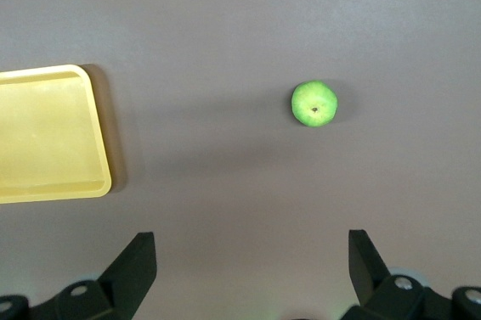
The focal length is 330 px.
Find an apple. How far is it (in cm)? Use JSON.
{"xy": [314, 103], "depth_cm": 53.1}
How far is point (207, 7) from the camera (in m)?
0.582
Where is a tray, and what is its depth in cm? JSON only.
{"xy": [100, 143], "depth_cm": 62.5}
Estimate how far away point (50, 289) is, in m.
0.740
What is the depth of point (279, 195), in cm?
64.0
